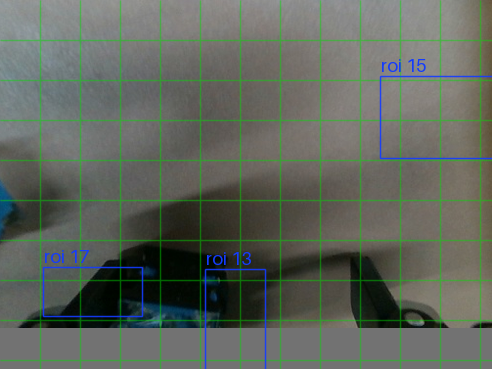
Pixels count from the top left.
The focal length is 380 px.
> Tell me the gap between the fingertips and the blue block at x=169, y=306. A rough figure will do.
2 inches
